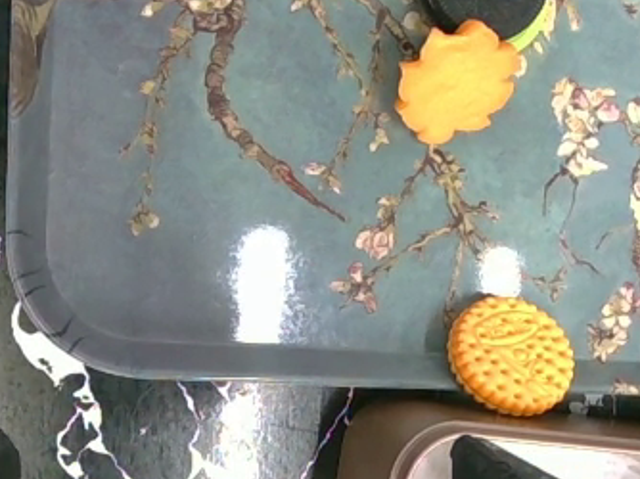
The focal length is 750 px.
Query: From the middle of the image, which direction, left or right, should a sideways sweep go so that it reaches the border having never met the round orange cookie?
Result: Left
Query: Sweeping sideways from the photo's centre, which direction gets you to the tray at 204,123 before you hit the edge, left or right?
Result: Left
